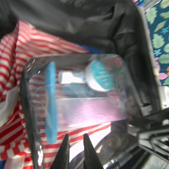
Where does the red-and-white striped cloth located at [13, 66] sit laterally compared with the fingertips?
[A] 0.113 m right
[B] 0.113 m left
[B] 0.113 m left
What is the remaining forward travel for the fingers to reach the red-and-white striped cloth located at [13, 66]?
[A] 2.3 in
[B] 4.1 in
[B] 4.1 in
